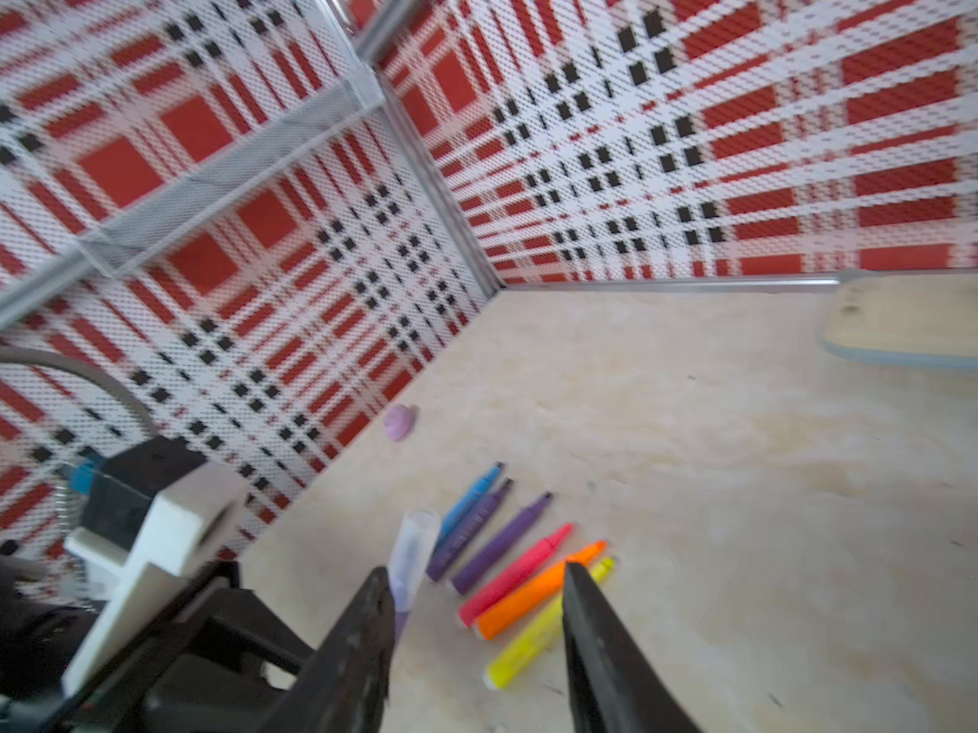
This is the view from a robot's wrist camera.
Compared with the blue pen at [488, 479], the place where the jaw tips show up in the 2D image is lower.
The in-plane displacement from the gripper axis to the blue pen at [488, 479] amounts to 9 mm to the right and 224 mm down.
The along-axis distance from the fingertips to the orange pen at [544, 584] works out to 159 mm.
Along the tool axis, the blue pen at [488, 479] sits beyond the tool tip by 288 mm.
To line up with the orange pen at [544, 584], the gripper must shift right.
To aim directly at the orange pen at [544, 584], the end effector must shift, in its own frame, down.
